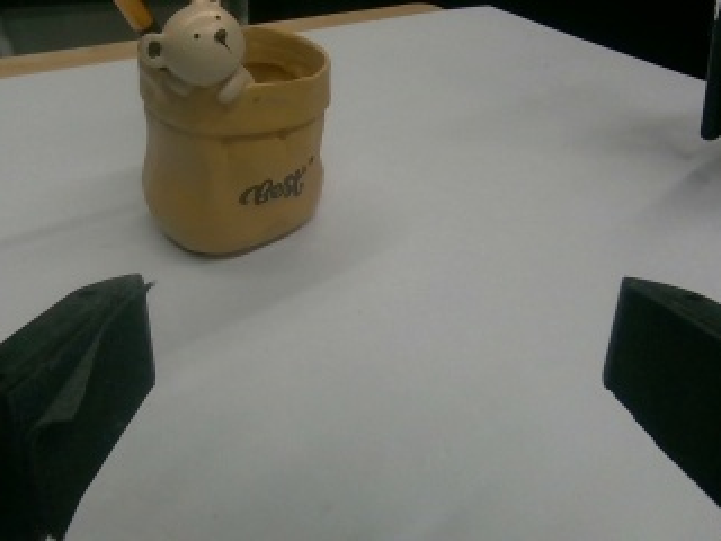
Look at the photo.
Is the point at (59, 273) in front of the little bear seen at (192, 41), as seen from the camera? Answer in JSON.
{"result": false}
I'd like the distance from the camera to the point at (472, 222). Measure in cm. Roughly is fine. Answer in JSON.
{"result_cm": 27}
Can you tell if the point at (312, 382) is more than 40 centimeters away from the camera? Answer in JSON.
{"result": false}
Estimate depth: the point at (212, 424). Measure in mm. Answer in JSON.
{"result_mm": 158}
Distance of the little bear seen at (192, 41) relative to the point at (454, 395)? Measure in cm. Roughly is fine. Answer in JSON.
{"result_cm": 15}
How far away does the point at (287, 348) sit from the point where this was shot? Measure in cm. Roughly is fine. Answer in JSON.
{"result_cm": 19}
